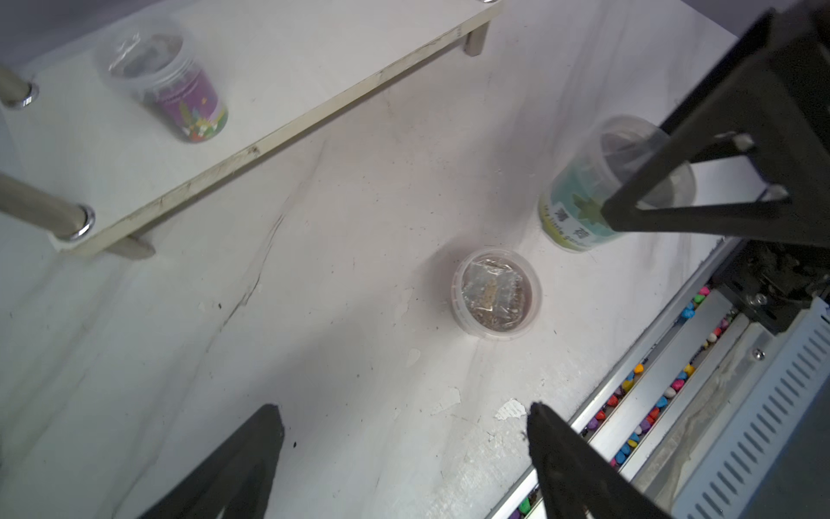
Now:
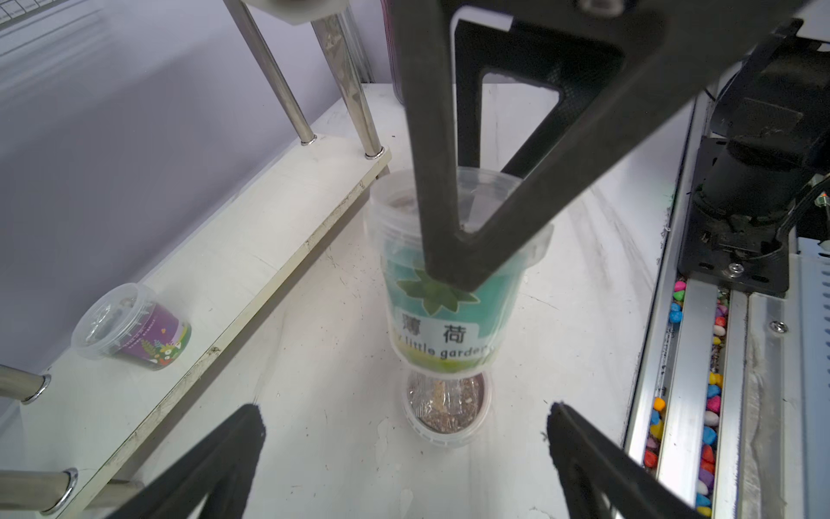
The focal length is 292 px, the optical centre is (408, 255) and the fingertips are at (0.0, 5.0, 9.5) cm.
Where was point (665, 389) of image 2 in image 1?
[646, 360]
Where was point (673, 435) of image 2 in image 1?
[637, 392]
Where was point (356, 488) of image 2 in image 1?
[370, 331]
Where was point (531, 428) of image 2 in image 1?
[535, 346]
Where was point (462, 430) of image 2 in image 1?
[499, 331]
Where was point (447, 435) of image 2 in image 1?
[485, 328]
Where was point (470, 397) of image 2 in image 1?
[516, 308]
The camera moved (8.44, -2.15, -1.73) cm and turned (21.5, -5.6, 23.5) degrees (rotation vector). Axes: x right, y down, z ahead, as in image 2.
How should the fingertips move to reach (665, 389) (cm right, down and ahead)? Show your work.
Same point in image 1: (646, 360)
Lens distortion: small
Corrected for the turn = (646, 360) rotated by (-21.5, 5.6, -23.5) degrees = (801, 372)
Parallax in x = 801 − 665 = 136 px
Pixels from centre = 801 − 408 = 393 px
Depth = (focal length × move right − pixels from centre × move ahead) ÷ parallax = (292 × 8.44 − 393 × (-1.73)) ÷ 136 = (2464.48 − (-679.89)) ÷ 136 = 3144.37 ÷ 136 = 23.1 cm
Right of the camera ≈ 20.4 cm
Down from the camera ≈ 9.9 cm
From the fingertips = (right, down, depth) − fingertips = (20.4, 9.9, 23.1) − (0.0, 5.0, 9.5) = (20.4, 4.9, 13.6) cm
Would closing now pinch that exact spot? no
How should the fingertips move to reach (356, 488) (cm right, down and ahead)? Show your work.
Same point in image 1: (370, 331)
Lens distortion: small
Corrected for the turn = (370, 331) rotated by (-21.5, 5.6, -23.5) degrees = (459, 469)
Parallax in x = 459 − 356 = 103 px
Pixels from centre = 459 − 408 = 51 px
Depth = (focal length × move right − pixels from centre × move ahead) ÷ parallax = (292 × 8.44 − 51 × (-1.73)) ÷ 103 = (2464.48 − (-88.23)) ÷ 103 = 2552.71 ÷ 103 = 24.8 cm
Right of the camera ≈ -4.4 cm
Down from the camera ≈ 18.6 cm
From the fingertips = (right, down, depth) − fingertips = (-4.4, 18.6, 24.8) − (0.0, 5.0, 9.5) = (-4.4, 13.6, 15.3) cm
Would closing now pinch that exact spot? no
